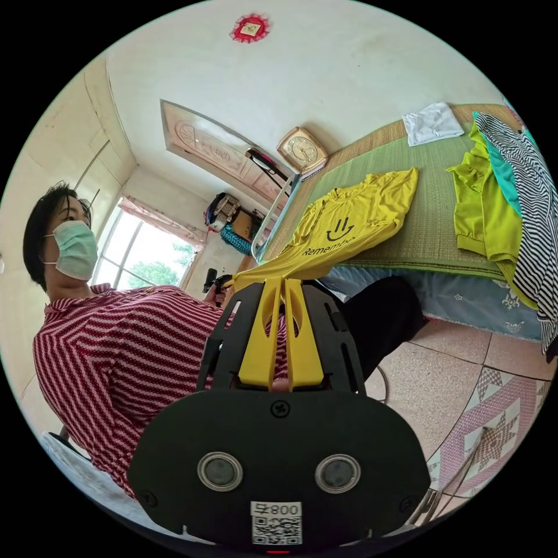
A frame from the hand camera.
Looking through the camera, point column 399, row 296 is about 33 centimetres away.
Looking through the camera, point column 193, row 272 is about 282 centimetres away.
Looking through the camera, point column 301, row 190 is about 116 centimetres away.
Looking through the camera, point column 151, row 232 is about 244 centimetres away.
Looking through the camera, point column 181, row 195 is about 246 centimetres away.
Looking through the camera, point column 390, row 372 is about 65 centimetres away.
